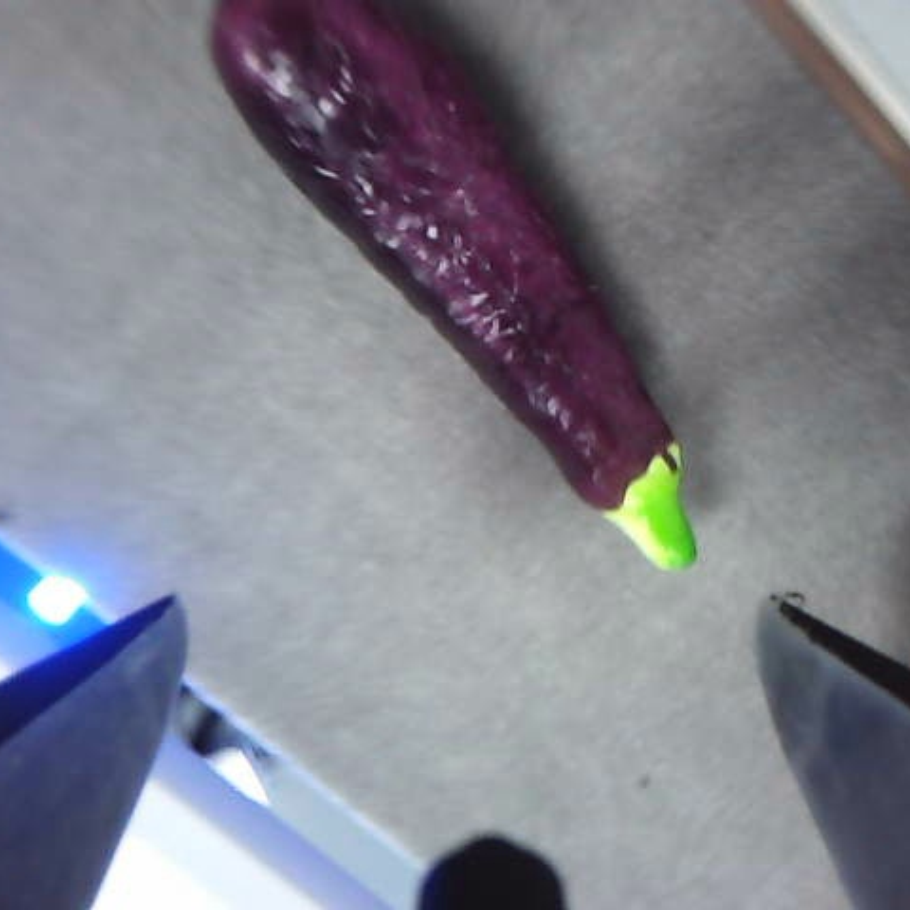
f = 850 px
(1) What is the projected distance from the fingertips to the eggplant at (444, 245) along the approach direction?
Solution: Approximately 87 millimetres.
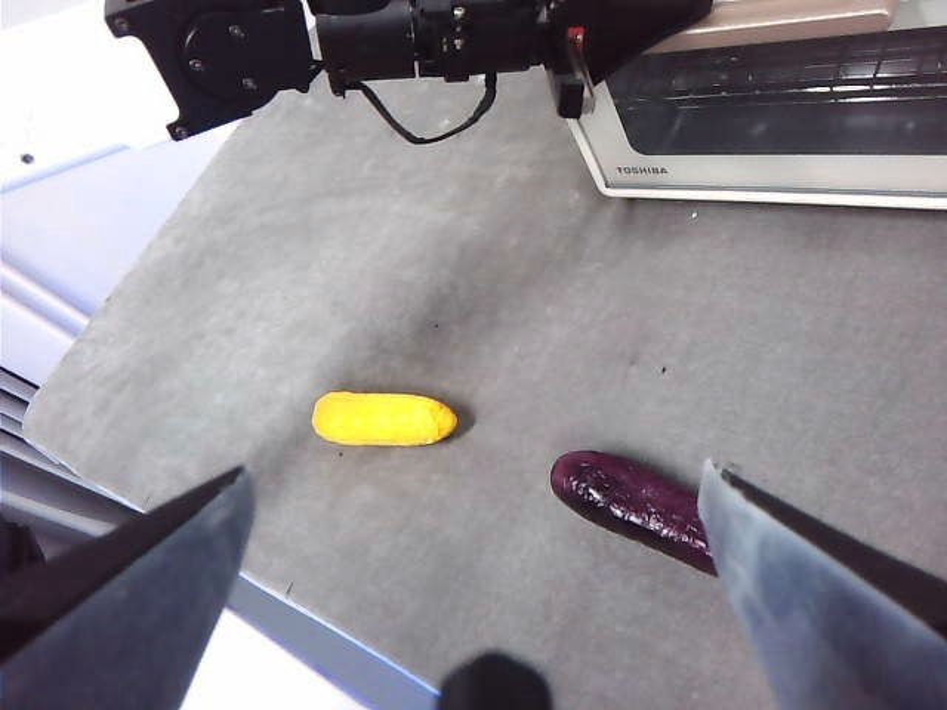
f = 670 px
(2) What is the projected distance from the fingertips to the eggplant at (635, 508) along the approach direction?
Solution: Approximately 221 millimetres.
